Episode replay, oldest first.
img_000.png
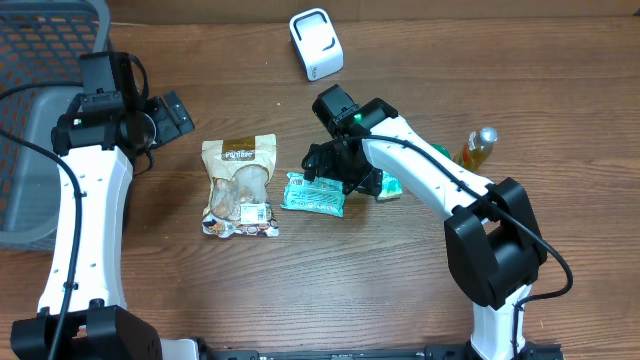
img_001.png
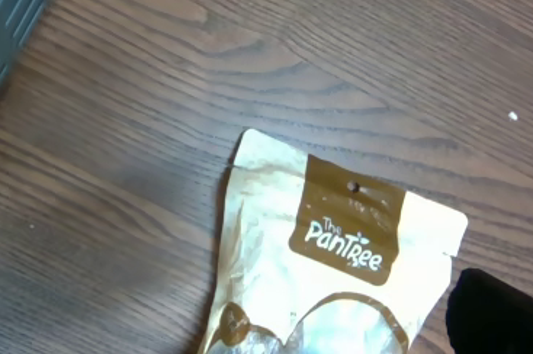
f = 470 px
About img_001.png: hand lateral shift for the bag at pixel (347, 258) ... right: 0.089 meters
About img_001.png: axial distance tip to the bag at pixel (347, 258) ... 0.145 meters
